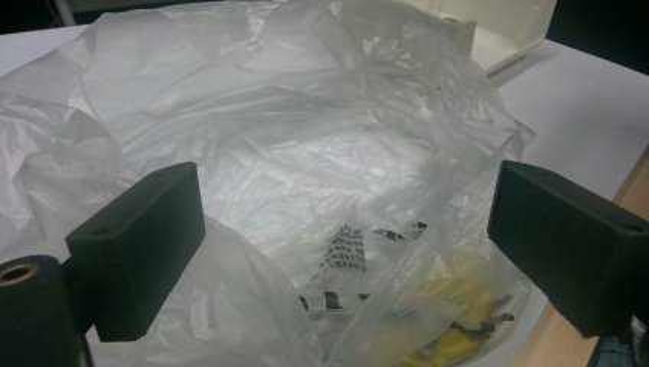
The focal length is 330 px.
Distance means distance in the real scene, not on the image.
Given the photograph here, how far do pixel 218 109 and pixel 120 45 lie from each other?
94 millimetres

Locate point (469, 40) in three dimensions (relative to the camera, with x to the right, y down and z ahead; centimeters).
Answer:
(13.9, -13.8, 31.8)

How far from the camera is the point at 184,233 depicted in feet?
0.27

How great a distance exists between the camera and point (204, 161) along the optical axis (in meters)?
0.25

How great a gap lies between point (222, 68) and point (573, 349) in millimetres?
316

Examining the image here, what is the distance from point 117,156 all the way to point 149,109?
129 millimetres

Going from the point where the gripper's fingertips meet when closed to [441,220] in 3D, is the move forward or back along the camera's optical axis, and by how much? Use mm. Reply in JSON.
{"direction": "forward", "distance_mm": 41}

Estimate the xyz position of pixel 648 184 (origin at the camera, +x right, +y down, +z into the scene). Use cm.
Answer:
(30.0, 0.0, 30.7)

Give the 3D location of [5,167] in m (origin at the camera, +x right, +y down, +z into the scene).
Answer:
(-0.121, -0.006, 0.125)

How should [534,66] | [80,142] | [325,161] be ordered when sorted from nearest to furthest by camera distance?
[80,142], [325,161], [534,66]

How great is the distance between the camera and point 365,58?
30.0 cm

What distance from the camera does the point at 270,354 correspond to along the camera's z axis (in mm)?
116

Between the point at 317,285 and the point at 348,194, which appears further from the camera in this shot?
the point at 348,194

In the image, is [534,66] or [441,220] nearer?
[441,220]

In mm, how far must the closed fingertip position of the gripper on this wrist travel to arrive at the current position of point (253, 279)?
46

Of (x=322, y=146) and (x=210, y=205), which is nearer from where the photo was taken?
(x=210, y=205)

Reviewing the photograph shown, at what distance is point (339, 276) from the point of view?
0.16m

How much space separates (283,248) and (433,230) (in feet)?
0.29

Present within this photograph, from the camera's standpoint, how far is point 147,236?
6.8cm

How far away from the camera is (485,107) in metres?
0.27

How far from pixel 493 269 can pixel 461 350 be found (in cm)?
4.1

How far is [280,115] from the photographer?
30.1 centimetres

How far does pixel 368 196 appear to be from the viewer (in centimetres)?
24.0

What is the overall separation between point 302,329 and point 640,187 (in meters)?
0.35

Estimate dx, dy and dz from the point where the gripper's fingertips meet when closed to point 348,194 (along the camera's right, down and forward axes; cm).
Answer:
(0.7, 0.6, 12.6)

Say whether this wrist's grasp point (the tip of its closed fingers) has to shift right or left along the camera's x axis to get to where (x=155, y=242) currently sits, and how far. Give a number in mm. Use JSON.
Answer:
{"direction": "left", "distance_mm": 46}

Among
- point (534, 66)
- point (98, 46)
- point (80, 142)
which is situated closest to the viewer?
point (80, 142)
